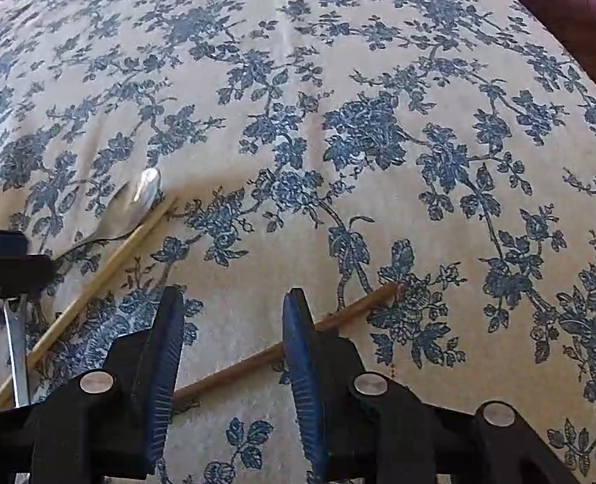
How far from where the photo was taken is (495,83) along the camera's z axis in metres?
0.260

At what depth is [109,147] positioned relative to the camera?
0.245 m

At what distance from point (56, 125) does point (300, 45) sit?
19.3 centimetres

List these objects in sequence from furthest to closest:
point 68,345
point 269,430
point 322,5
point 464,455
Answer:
point 322,5, point 68,345, point 269,430, point 464,455

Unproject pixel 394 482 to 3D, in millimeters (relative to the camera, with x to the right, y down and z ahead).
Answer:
(16, 38, 59)

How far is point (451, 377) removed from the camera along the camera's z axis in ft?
0.504

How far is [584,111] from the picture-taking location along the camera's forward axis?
0.784 feet

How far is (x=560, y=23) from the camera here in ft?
1.981

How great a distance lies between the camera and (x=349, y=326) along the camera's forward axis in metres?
0.170

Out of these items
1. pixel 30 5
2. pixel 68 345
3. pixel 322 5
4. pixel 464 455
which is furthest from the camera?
pixel 30 5

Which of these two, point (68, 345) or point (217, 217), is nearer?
point (68, 345)

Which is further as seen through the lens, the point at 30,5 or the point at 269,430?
the point at 30,5

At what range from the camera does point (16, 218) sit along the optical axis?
21.5 centimetres

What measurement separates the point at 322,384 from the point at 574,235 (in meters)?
0.171

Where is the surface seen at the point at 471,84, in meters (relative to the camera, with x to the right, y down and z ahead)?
(0.121, -0.102, 0.260)

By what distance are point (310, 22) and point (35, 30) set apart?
33.7 centimetres

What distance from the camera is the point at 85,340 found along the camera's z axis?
0.557 ft

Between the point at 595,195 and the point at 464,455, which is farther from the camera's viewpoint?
the point at 595,195

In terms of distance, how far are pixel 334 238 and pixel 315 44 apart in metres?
0.179

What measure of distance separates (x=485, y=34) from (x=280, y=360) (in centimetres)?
30.2

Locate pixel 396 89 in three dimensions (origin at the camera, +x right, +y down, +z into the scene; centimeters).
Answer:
(6.6, -9.6, 26.0)

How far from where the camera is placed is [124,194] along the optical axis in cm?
22.0

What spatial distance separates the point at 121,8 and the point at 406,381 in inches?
17.81
